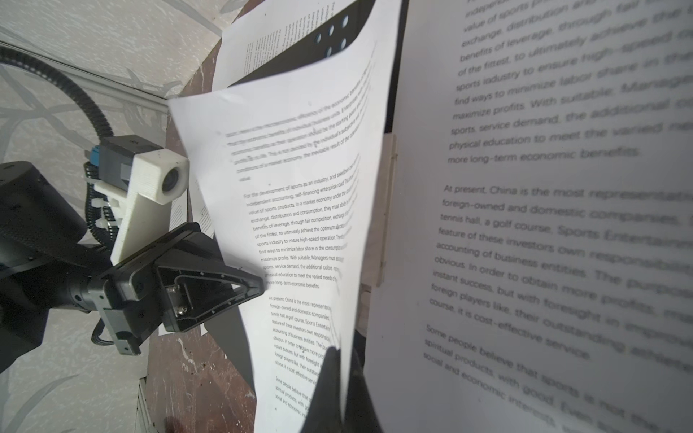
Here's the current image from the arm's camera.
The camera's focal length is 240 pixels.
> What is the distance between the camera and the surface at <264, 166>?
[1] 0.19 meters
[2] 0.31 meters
1
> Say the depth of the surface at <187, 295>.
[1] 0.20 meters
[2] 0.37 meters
1
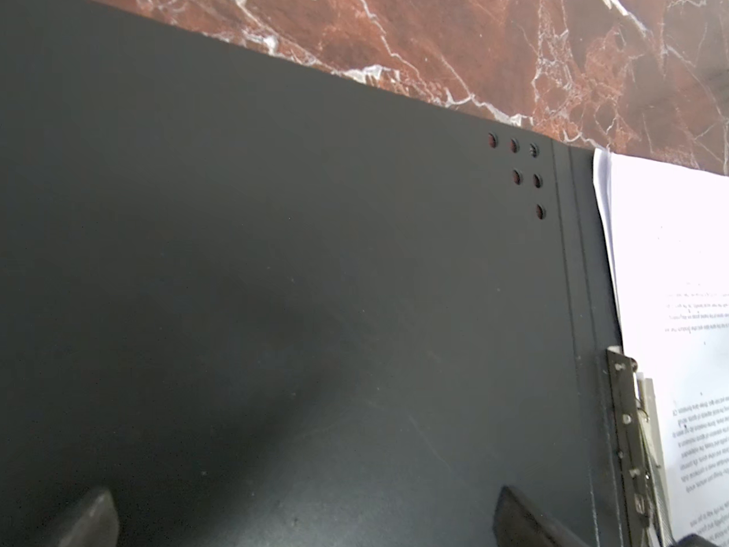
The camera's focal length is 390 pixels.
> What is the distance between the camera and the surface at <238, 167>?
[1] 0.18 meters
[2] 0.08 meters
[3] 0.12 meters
3
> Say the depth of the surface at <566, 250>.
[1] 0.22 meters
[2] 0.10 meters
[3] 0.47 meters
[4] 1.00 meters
1
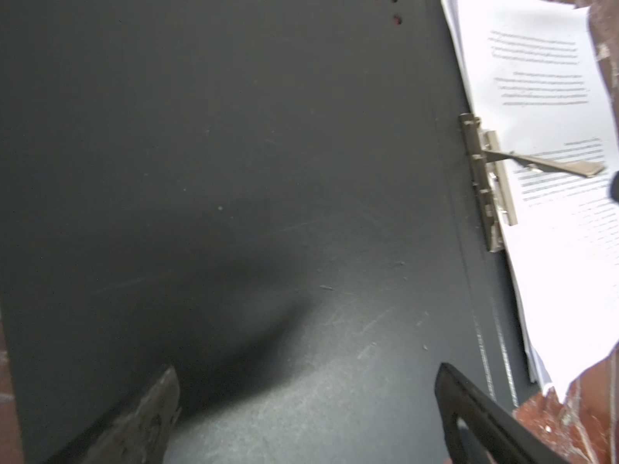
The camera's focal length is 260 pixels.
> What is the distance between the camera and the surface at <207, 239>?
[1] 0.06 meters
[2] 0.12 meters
2
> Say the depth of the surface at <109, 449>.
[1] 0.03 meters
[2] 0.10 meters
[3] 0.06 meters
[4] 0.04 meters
3
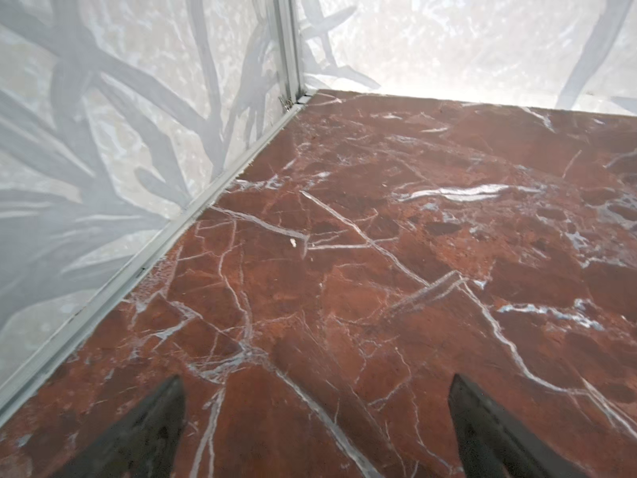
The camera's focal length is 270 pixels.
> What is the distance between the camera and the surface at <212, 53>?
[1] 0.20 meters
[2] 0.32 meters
2
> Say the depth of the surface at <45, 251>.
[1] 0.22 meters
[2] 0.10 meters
1
